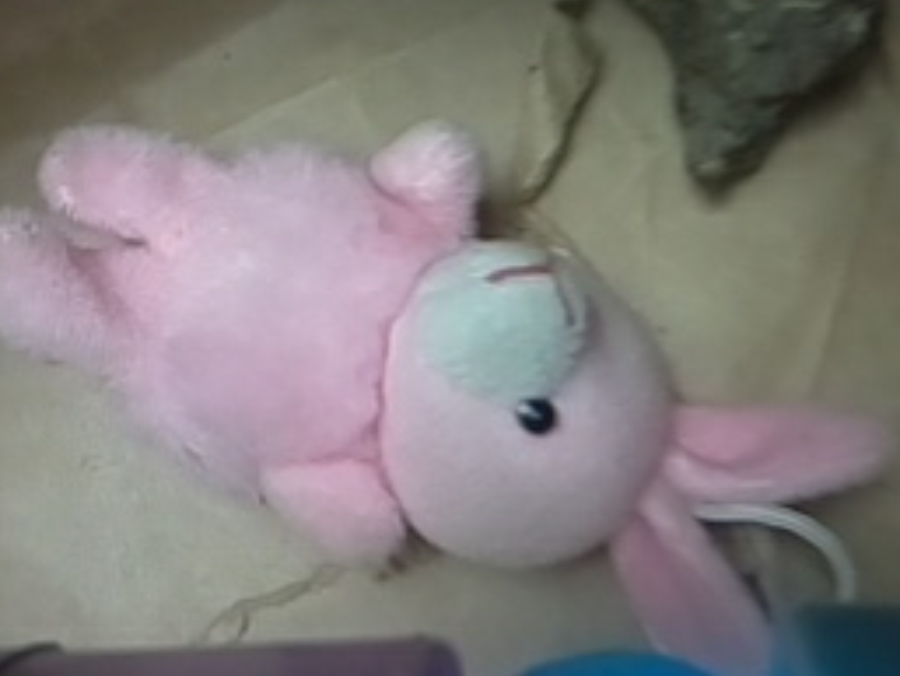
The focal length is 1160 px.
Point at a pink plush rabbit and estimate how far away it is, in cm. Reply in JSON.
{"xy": [292, 309], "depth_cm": 12.6}
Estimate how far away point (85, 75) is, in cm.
15.5
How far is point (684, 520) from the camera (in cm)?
14.0
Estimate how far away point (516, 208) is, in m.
0.158
